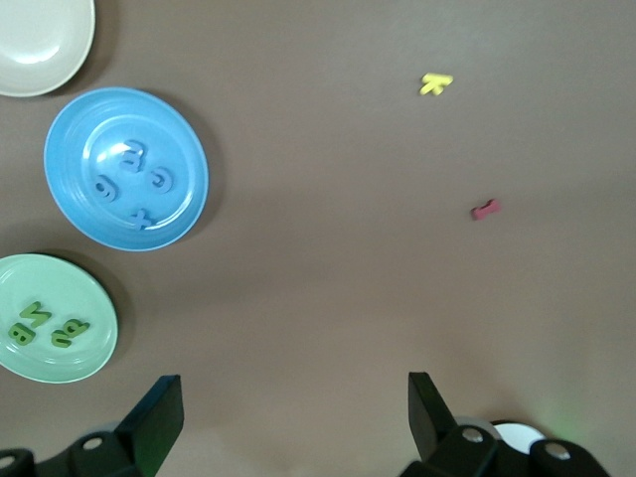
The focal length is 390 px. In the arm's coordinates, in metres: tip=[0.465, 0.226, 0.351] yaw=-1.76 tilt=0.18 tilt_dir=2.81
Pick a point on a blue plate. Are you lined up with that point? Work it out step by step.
Blue plate: at (126, 166)
Where the gripper would land: (315, 207)
Gap right in the image ≈ -0.239 m
Gap up in the image ≈ 0.057 m
Image right, in the arm's axes = (cos(yaw), sin(yaw)) = (cos(-1.76), sin(-1.76)) = (-0.188, -0.982)
Image up, in the arm's axes = (-sin(yaw), cos(yaw)) = (0.982, -0.188)
Move = gap right × image right + gap up × image up = -0.239 × (-0.188, -0.982) + 0.057 × (0.982, -0.188) = (0.101, 0.224) m
Target = tip + move = (0.465, 0.226) + (0.101, 0.224) = (0.566, 0.450) m
Length of the move = √(0.101² + 0.224²) = 0.246 m
Lined up (within 0.02 m)? 0.246 ≥ 0.02, so no
